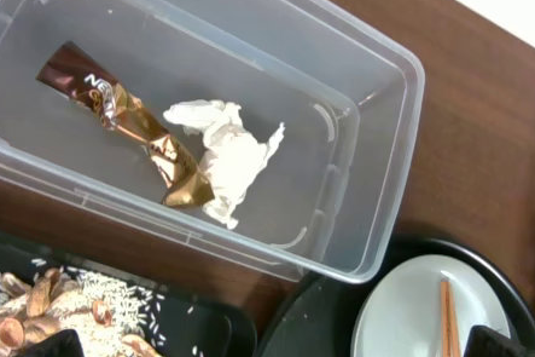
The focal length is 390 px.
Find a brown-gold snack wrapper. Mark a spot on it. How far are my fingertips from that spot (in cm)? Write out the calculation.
Where the fingertips would meet: at (273, 349), depth ≈ 9.5 cm
Brown-gold snack wrapper: at (71, 74), depth ≈ 27.4 cm
Forward = object depth - fingertip depth = 27.4 - 9.5 = 17.9 cm
Right of the fingertips ≈ -14.4 cm
Down from the fingertips ≈ -12.9 cm
Straight-line distance = √(forward² + right² + down²) = √(17.9² + (-14.4)² + (-12.9)²) = 26.3 cm
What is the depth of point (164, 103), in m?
0.336
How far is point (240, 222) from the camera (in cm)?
34.5
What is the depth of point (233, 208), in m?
0.327
